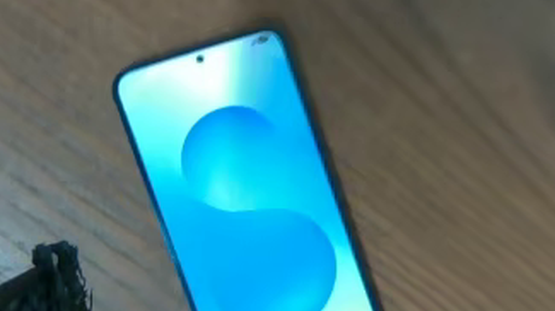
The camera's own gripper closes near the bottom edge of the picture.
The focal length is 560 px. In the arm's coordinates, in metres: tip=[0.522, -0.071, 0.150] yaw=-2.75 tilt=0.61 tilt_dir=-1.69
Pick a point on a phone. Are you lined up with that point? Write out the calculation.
Phone: at (214, 111)
Spot straight below the gripper: (226, 208)
Error right in the picture ≈ -0.006 m
Error up in the picture ≈ 0.040 m
Picture right, in the arm's axes = (cos(yaw), sin(yaw)) = (cos(-2.75), sin(-2.75)) = (-0.924, -0.382)
Picture up, in the arm's axes = (-sin(yaw), cos(yaw)) = (0.382, -0.924)
Move = error right × picture right + error up × picture up = -0.006 × (-0.924, -0.382) + 0.040 × (0.382, -0.924) = (0.021, -0.035) m
Target = tip + move = (0.522, -0.071) + (0.021, -0.035) = (0.543, -0.106) m
Distance to move = √(0.021² + (-0.035)²) = 0.041 m
Lined up (within 0.02 m)? 0.041 ≥ 0.02, so no
